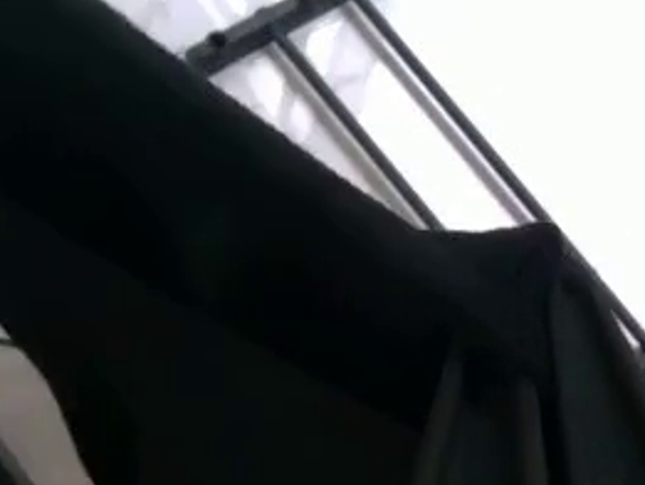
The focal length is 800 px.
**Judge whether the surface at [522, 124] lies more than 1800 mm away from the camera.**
Nope

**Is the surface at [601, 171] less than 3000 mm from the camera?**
Yep

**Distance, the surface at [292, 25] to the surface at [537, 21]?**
roughly 393 mm

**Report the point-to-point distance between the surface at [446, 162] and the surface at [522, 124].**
Somewhere around 143 mm.

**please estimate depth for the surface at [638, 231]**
1171 mm.

